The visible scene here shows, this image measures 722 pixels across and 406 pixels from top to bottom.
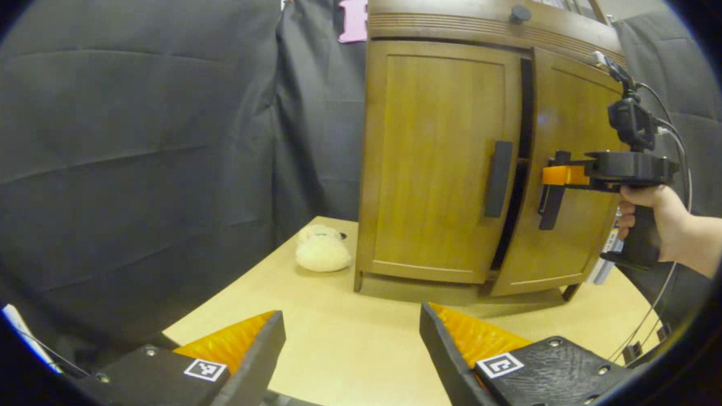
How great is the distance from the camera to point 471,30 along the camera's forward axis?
0.329m

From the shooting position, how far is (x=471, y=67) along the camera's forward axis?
1.183 ft

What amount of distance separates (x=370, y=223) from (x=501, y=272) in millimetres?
312

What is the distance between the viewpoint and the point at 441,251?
0.502 meters

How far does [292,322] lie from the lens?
1.504 ft

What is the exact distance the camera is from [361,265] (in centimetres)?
55.7

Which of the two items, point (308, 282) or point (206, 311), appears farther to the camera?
point (308, 282)

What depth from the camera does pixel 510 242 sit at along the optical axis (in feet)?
1.517

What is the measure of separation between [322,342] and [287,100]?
1136mm

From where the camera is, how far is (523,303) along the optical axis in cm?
51.6

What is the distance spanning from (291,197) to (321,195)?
158mm

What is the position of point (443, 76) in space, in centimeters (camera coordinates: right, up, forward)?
(14.6, 23.9, 37.9)

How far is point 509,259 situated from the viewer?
46.7cm

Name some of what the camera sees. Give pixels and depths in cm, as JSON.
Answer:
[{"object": "cream plush toy", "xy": [323, 253], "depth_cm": 63.4}, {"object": "shoe cabinet", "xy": [463, 151], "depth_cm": 42.1}, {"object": "pale tabletop", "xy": [343, 346], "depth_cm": 41.2}, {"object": "round knob", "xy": [519, 13], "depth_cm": 27.6}]

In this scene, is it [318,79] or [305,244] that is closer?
[305,244]

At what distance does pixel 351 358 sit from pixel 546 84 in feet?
2.077

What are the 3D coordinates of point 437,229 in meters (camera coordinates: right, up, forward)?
(0.149, -0.059, 0.486)

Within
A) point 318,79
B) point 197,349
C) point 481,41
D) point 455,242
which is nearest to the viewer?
point 197,349
